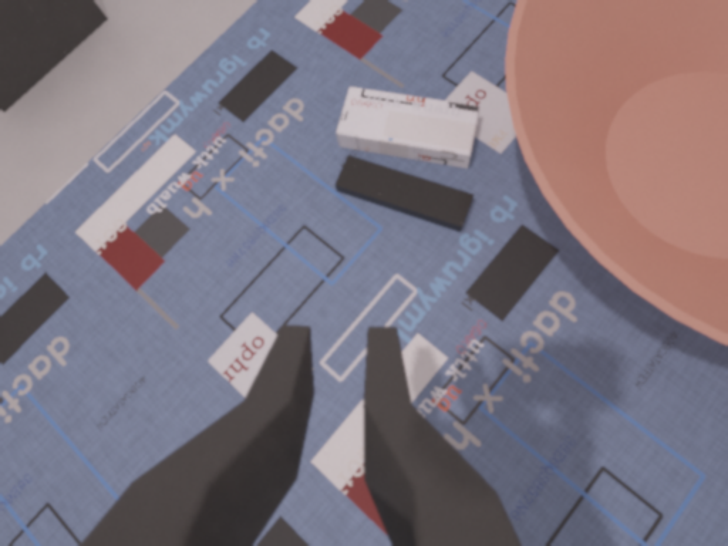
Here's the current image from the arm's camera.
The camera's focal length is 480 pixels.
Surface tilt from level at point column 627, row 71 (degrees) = 47
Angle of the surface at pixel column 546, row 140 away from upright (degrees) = 41
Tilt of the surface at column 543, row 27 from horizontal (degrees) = 50
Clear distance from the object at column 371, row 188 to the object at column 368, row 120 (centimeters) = 0.9
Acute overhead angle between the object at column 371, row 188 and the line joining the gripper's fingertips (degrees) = 21
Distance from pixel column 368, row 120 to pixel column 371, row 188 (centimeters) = 4.1
